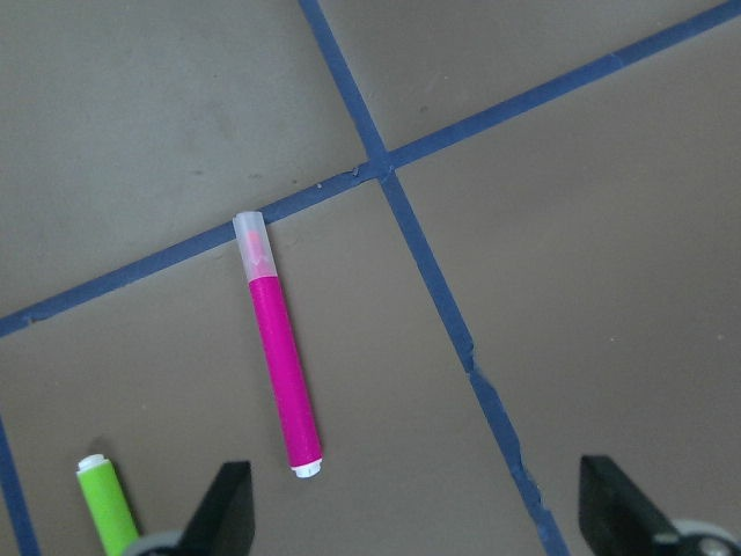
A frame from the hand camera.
Question: Which is nearer to the fingertips of the gripper, the pink pen at <279, 360> or the green pen at <107, 505>?
Answer: That would be the pink pen.

